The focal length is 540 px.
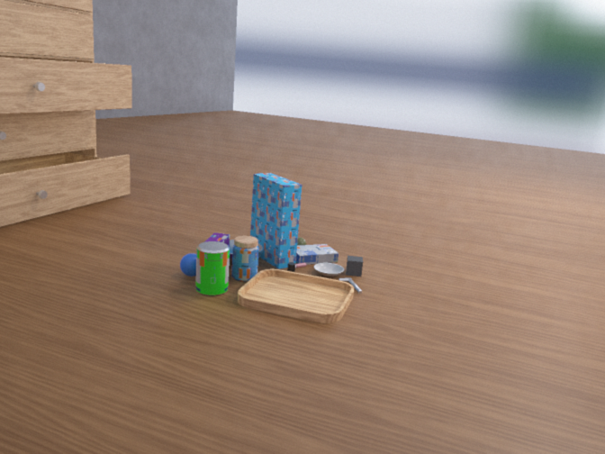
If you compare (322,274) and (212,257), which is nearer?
(212,257)

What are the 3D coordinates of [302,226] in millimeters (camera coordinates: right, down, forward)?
(1, -2, 1845)

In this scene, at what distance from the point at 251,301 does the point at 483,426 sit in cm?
54.2

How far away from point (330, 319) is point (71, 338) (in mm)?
509

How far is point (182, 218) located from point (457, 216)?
1082mm

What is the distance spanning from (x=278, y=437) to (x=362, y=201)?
1.591m

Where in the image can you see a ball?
(189, 265)

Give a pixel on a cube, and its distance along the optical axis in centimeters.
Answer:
[354,266], 142.0 centimeters

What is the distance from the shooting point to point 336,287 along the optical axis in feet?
4.370

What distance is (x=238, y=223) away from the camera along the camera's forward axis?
71.47 inches

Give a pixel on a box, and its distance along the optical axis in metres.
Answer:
[316,254], 1.487 metres

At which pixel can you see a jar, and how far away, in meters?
(245, 258), 1.307 meters

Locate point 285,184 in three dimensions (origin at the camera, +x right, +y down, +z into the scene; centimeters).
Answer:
(-4.3, -11.0, 139.0)

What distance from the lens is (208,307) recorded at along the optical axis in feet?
3.857

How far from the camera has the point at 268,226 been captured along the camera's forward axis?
1.453 metres

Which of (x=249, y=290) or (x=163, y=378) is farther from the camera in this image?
(x=249, y=290)

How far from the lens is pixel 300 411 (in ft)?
2.765

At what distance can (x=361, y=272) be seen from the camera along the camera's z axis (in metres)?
1.423

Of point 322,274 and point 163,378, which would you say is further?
point 322,274

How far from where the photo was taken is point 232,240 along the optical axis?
4.908 ft

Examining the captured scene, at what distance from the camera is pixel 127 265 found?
4.519ft
